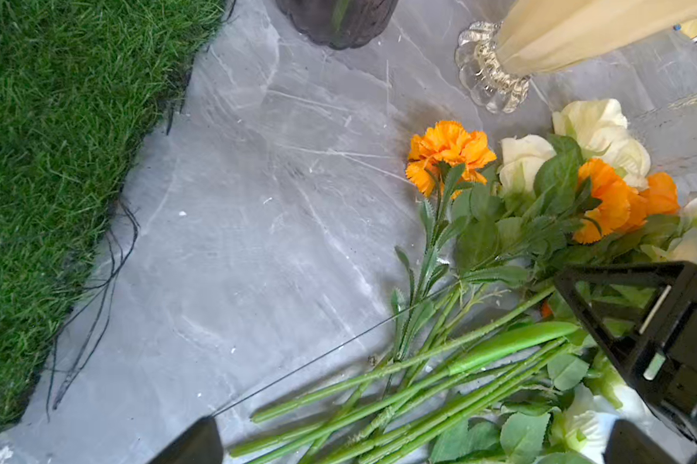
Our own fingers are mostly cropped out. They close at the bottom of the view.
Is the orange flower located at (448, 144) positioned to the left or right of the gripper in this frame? right
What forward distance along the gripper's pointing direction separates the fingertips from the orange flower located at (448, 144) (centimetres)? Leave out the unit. 24.2
